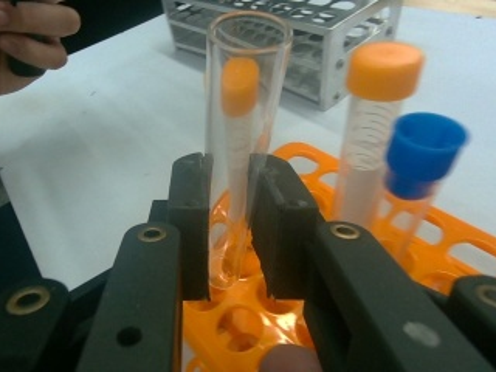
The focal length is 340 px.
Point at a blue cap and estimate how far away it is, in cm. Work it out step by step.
Location: (430, 138)
Edge pixels: (408, 198), (436, 114)
Apparent size = √((436 − 408)² + (198 − 114)²) = 89 px
Actual size ≈ 2.2 cm
Depth = focal length × actual size / apparent size = 340 × 2.2 / 89 = 8.4 cm
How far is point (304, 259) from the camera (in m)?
0.082
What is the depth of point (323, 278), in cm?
6.9
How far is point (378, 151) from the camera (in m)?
0.118
